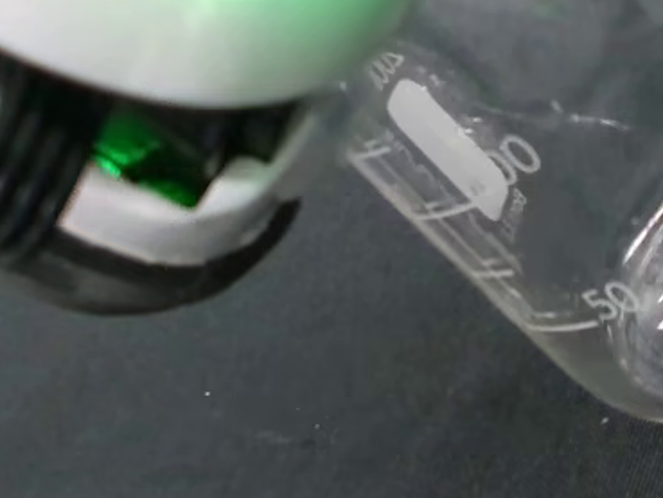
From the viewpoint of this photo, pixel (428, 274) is 21 cm away.
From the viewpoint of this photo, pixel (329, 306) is 23 cm away.
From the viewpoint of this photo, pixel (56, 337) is 30 cm away.
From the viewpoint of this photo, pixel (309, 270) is 24 cm away.
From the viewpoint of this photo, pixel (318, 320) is 22 cm away.
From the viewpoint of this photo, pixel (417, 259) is 22 cm away.
